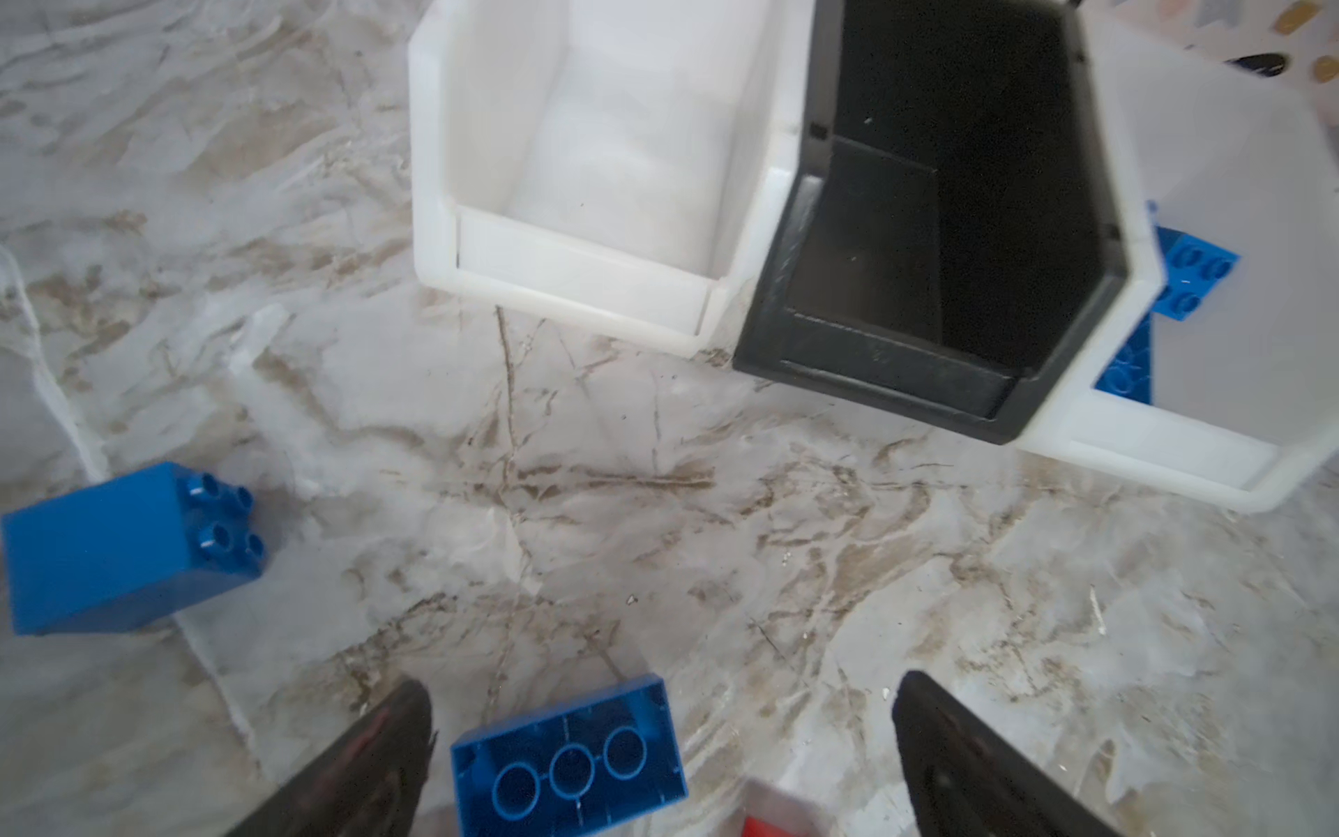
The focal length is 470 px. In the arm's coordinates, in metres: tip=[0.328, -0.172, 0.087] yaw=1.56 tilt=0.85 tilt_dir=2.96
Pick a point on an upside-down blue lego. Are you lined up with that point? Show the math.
Upside-down blue lego: at (568, 758)
Going straight down, the gripper lands at: (620, 683)
Offset right in the picture ≈ -0.015 m
Offset up in the picture ≈ -0.019 m
Picture right, in the arm's axes = (cos(yaw), sin(yaw)) = (cos(1.56), sin(1.56)) = (0.011, 1.000)
Picture up, in the arm's axes = (-sin(yaw), cos(yaw)) = (-1.000, 0.011)
Move = offset right * picture right + offset up * picture up = -0.015 * (0.011, 1.000) + (-0.019) * (-1.000, 0.011) = (0.019, -0.015) m
Target = tip + move = (0.328, -0.172) + (0.019, -0.015) = (0.347, -0.187) m
Length of the move = sqrt(0.019^2 + (-0.015)^2) = 0.024 m
Lined up (within 0.02 m)? 0.024 >= 0.02, so no
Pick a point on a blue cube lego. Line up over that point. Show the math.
Blue cube lego: at (129, 548)
Going straight down, the gripper lands at: (620, 683)
Offset right in the picture ≈ -0.138 m
Offset up in the picture ≈ 0.036 m
Picture right, in the arm's axes = (cos(yaw), sin(yaw)) = (cos(1.56), sin(1.56)) = (0.011, 1.000)
Picture up, in the arm's axes = (-sin(yaw), cos(yaw)) = (-1.000, 0.011)
Move = offset right * picture right + offset up * picture up = -0.138 * (0.011, 1.000) + 0.036 * (-1.000, 0.011) = (-0.038, -0.138) m
Target = tip + move = (0.328, -0.172) + (-0.038, -0.138) = (0.290, -0.310) m
Length of the move = sqrt((-0.038)^2 + (-0.138)^2) = 0.143 m
Lined up to begin with (within 0.02 m)? 0.143 >= 0.02, so no
